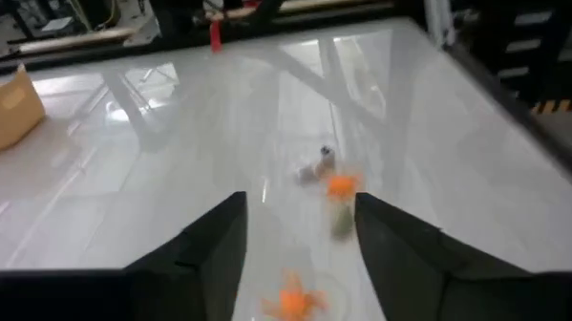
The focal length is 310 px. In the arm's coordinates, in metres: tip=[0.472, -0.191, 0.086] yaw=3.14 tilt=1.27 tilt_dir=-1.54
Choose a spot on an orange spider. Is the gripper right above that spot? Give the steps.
Orange spider: pixel (297, 305)
Spot straight below the gripper: (311, 315)
Offset right in the picture ≈ -0.007 m
Offset up in the picture ≈ 0.006 m
Picture right, in the arm's axes = (cos(yaw), sin(yaw)) = (cos(3.14), sin(3.14)) = (-1.000, 0.002)
Picture up, in the arm's axes = (-sin(yaw), cos(yaw)) = (-0.002, -1.000)
Move = offset right × picture right + offset up × picture up = -0.007 × (-1.000, 0.002) + 0.006 × (-0.002, -1.000) = (0.007, -0.006) m
New position = tip + move = (0.472, -0.191) + (0.007, -0.006) = (0.479, -0.197) m
Distance to move = √(0.007² + (-0.006)²) = 0.009 m
Lined up (within 0.02 m)? 0.009 < 0.02, so yes
